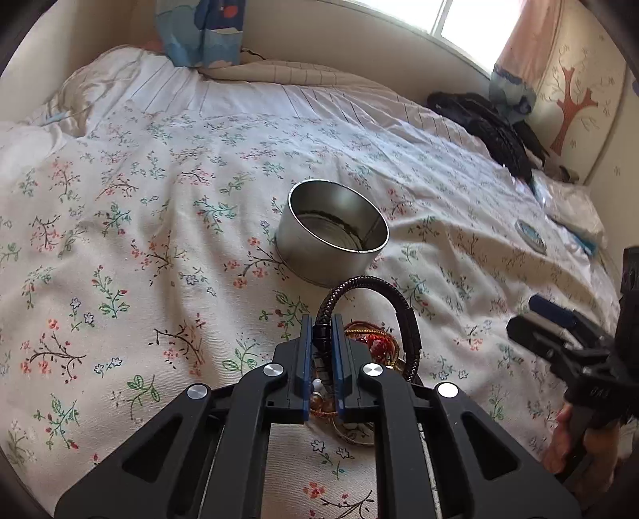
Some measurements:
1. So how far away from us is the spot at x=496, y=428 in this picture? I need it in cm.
4.3cm.
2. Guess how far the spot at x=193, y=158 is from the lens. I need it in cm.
29.0cm.
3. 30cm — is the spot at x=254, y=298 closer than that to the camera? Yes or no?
Yes.
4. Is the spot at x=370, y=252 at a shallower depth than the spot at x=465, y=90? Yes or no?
Yes.
